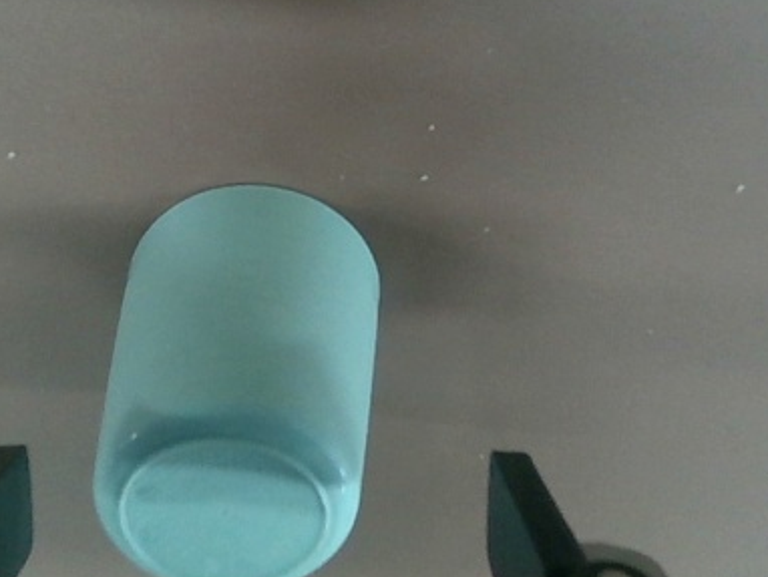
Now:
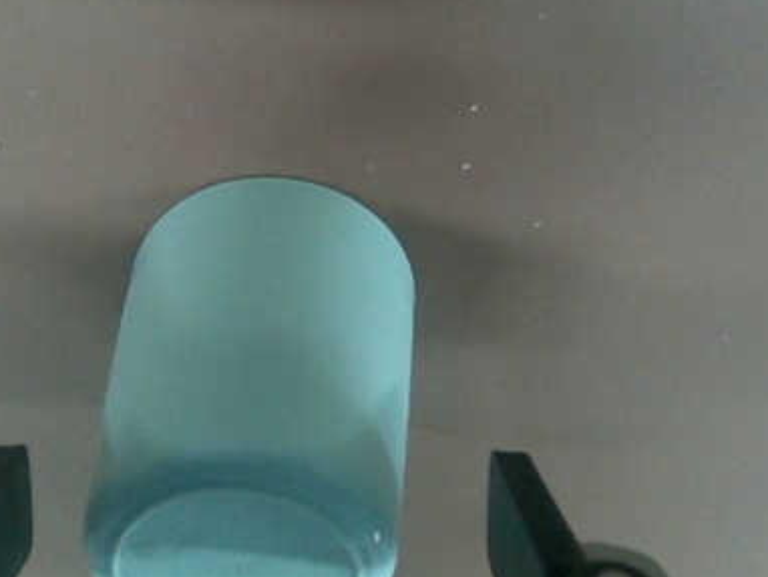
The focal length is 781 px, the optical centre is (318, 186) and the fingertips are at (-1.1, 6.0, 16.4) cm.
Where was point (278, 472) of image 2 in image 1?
[261, 426]
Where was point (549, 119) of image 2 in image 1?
[496, 135]
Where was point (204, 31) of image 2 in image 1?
[194, 52]
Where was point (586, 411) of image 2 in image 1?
[533, 395]
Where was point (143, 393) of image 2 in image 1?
[146, 364]
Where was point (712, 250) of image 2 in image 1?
[639, 253]
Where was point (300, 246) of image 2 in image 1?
[280, 245]
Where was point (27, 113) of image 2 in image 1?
[40, 124]
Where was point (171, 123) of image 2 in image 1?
[167, 135]
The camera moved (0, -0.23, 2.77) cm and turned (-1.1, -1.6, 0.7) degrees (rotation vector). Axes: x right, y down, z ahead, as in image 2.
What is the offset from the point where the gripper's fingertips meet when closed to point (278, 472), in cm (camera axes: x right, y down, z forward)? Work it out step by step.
Same point in image 1: (261, 426)
Lens distortion: small
Corrected for the turn = (261, 426) rotated by (1.1, 1.6, -0.7) degrees = (286, 410)
Shift in y = 410 − 472 = -62 px
Pixels from centre = 410 − 186 = 224 px
Depth = (focal length × move down − pixels from centre × move ahead) / shift = (781 × (-0.23) − 224 × 2.77) / (-62) = (-179.63 − 620.48) / (-62) = -800.11 / (-62) = 12.9 cm
Right of the camera = (x − centre x) × depth / focal length = (278 − 318) × 12.9 / 781 = -0.7 cm
Down from the camera = (y − centre y) × depth / focal length = (472 − 186) × 12.9 / 781 = 4.7 cm
Offset = (right, down, depth) − fingertips = (-0.7, 4.7, 12.9) − (-1.1, 6.0, 16.4) = (0.4, -1.3, -3.5) cm
Between the fingers? maybe
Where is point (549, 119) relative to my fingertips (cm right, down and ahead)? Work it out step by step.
Same point in image 1: (496, 135)
Lens distortion: small
Corrected for the turn = (496, 135) rotated by (1.1, 1.6, -0.7) degrees = (519, 117)
Shift in x = 519 − 549 = -30 px
Pixels from centre = 519 − 318 = 201 px
Depth = (focal length × move right − pixels from centre × move ahead) / shift = (781 × 0 − 201 × 2.77) / (-30) = (0 − 556.77) / (-30) = -556.77 / (-30) = 18.6 cm
Right of the camera = (x − centre x) × depth / focal length = (549 − 318) × 18.6 / 781 = 5.5 cm
Down from the camera = (y − centre y) × depth / focal length = (119 − 186) × 18.6 / 781 = -1.6 cm
Offset = (right, down, depth) − fingertips = (5.5, -1.6, 18.6) − (-1.1, 6.0, 16.4) = (6.6, -7.6, 2.2) cm
Between the fingers? no
